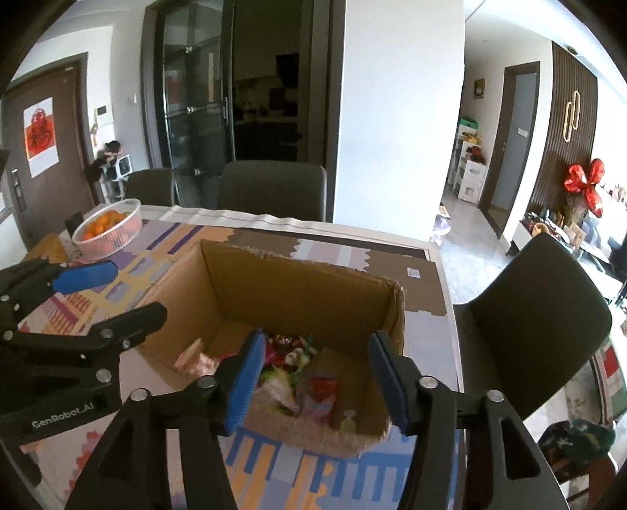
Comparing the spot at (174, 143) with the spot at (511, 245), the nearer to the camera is the spot at (174, 143).
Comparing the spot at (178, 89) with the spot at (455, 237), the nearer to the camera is the spot at (178, 89).
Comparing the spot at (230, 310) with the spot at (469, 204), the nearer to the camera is the spot at (230, 310).
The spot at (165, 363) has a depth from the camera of 0.15 m.
